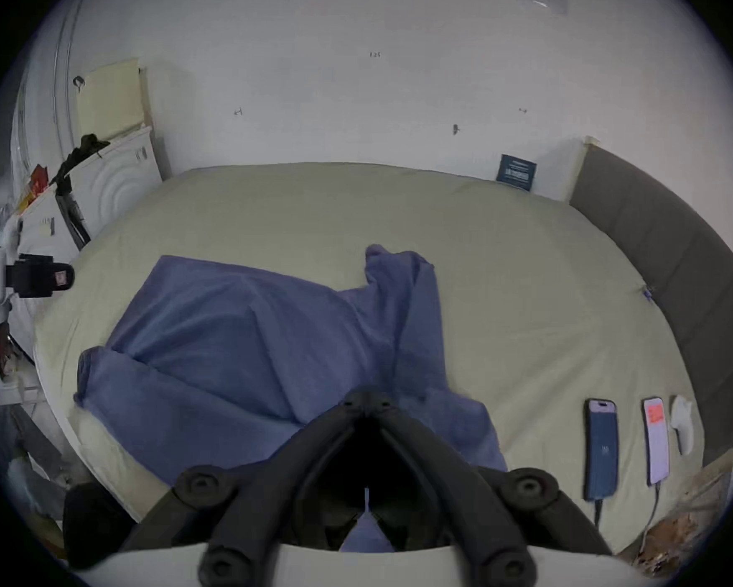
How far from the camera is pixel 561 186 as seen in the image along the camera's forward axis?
78.2cm

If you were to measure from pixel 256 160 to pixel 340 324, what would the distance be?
108.4 cm

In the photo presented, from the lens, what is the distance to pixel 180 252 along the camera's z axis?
432 mm

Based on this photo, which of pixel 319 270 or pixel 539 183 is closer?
pixel 319 270

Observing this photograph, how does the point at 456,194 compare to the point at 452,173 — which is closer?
the point at 456,194

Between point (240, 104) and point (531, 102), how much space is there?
1258 mm

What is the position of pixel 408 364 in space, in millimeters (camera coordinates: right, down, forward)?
(44, 76, 246)

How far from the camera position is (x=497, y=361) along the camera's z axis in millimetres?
276

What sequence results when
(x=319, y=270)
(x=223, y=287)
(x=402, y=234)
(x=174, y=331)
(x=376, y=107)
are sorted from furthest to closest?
(x=376, y=107), (x=402, y=234), (x=319, y=270), (x=223, y=287), (x=174, y=331)

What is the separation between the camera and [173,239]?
472 mm

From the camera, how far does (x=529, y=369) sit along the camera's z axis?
0.863 ft

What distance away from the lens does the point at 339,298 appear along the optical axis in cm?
31.4

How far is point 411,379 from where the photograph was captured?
235 mm

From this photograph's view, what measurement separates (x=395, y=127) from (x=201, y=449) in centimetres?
106.8

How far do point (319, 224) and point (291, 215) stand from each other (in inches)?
3.62

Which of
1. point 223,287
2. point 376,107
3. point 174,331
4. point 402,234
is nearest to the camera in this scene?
point 174,331

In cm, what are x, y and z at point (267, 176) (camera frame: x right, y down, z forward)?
(-37.9, -44.0, 77.9)

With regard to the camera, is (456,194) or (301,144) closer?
(456,194)

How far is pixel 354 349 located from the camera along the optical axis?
0.858ft

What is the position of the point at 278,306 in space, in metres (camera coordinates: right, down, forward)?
(-0.115, 0.017, 0.296)

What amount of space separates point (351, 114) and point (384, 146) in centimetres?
19.3

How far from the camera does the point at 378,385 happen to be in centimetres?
23.6

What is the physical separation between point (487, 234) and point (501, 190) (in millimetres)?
418
